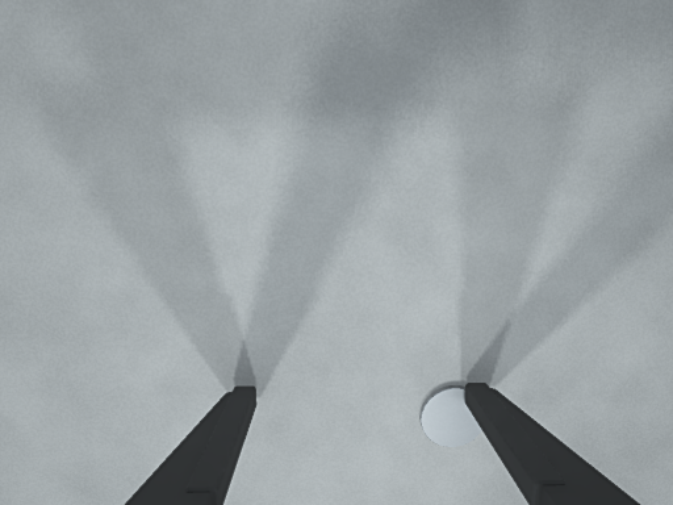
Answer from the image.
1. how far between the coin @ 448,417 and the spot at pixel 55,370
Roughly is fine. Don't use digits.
five inches
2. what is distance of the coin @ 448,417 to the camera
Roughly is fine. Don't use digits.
five inches
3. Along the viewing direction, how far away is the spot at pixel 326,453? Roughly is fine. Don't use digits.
five inches
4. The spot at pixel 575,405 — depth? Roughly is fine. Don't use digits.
five inches
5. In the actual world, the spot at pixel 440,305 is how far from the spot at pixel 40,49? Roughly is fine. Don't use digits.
five inches
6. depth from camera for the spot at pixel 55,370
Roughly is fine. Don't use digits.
four inches
